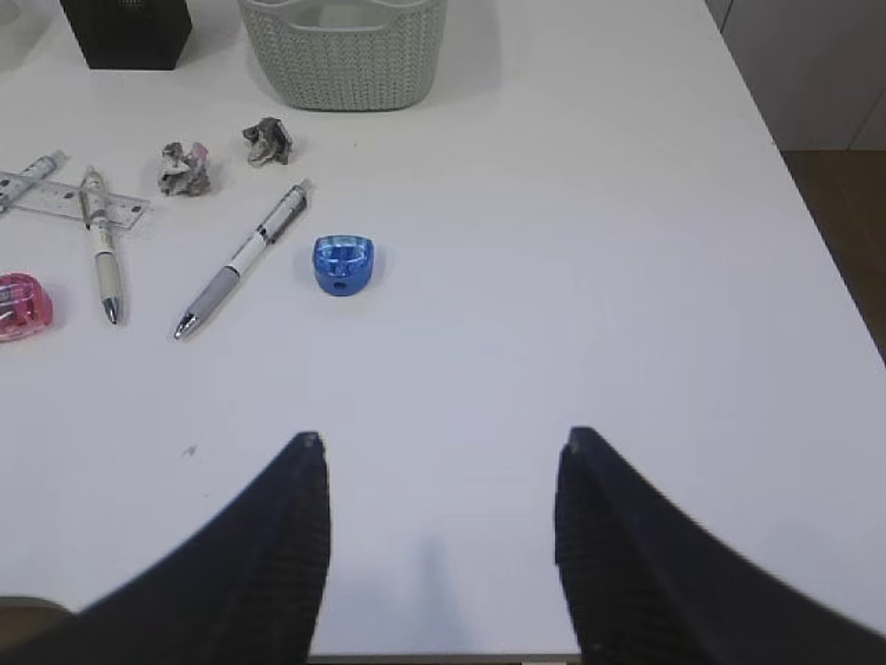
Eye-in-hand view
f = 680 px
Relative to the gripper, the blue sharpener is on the left.
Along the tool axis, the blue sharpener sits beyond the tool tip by 0.291 m.
